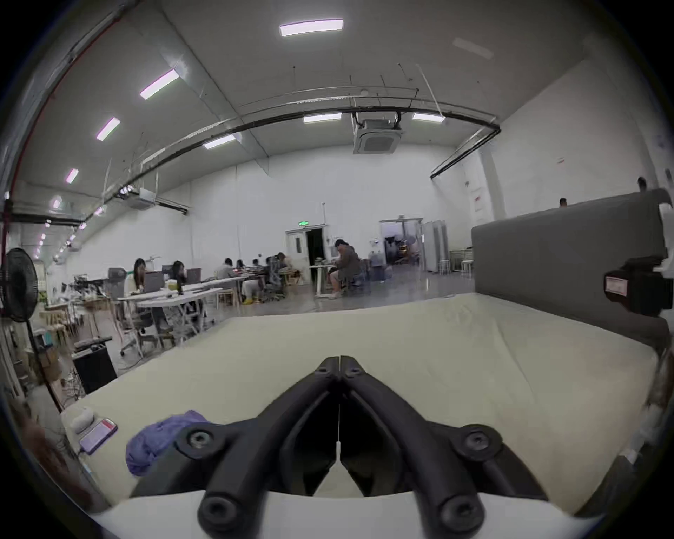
**Question:** Would you say the point at x=344, y=134 lies more than 8 feet from where the camera is? (Y/N)
**Answer:** Y

**Question:** Which is farther away in this picture, the point at x=495, y=290 or the point at x=388, y=224? Tell me briefly.
**Answer:** The point at x=388, y=224.

**Question:** Are the camera and the point at x=436, y=145 less than 40 feet apart? (Y/N)
**Answer:** Y

